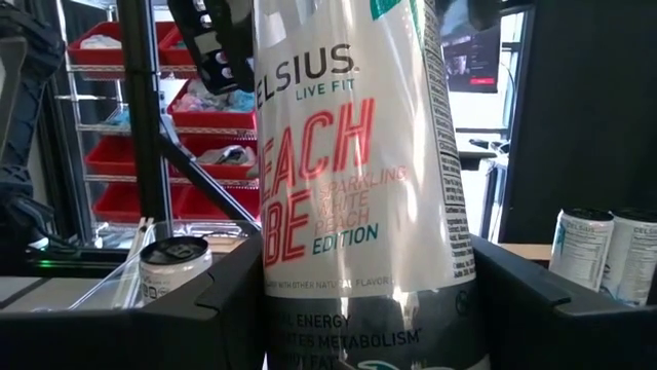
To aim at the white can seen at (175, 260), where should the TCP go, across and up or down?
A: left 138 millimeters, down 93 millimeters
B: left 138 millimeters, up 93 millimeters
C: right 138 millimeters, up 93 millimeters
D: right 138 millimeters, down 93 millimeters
A
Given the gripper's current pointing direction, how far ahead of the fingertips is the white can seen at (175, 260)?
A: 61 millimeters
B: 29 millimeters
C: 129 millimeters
C
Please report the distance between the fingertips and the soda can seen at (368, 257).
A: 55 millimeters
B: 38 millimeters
B
